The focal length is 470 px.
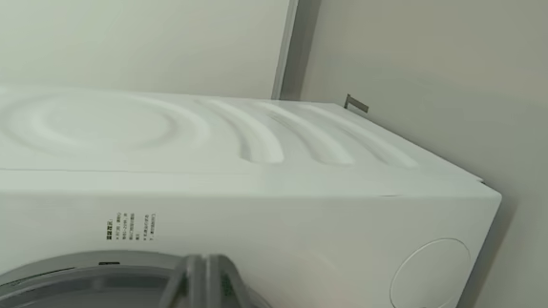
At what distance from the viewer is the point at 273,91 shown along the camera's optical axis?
1068mm

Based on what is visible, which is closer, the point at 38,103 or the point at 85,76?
the point at 38,103

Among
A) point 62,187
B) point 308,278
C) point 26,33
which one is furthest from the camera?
point 26,33

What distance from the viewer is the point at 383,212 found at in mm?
492

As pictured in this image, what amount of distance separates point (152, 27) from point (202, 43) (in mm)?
104

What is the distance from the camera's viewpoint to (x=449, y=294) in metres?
0.544

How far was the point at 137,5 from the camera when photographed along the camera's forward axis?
93.5cm

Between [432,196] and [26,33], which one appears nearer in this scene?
[432,196]

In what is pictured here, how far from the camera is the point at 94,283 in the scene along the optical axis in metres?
0.382

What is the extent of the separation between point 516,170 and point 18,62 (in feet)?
2.795

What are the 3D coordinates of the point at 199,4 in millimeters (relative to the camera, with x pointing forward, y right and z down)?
(970, -148, -284)

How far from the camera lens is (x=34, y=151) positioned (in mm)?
462

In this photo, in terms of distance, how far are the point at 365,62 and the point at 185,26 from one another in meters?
0.363

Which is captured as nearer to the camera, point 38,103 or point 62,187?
point 62,187

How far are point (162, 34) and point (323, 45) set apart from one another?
13.04 inches

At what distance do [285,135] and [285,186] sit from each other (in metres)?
0.192

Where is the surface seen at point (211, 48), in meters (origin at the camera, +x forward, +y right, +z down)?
(1.002, -0.130, -0.211)

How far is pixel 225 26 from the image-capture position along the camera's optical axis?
3.273ft

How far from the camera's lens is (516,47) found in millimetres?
673

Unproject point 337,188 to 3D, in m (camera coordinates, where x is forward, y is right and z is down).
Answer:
(0.494, 0.062, 0.034)

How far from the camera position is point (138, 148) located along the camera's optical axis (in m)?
0.517

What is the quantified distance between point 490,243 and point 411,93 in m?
0.316

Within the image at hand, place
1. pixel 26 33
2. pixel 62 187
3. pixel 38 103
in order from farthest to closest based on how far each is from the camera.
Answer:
pixel 26 33
pixel 38 103
pixel 62 187
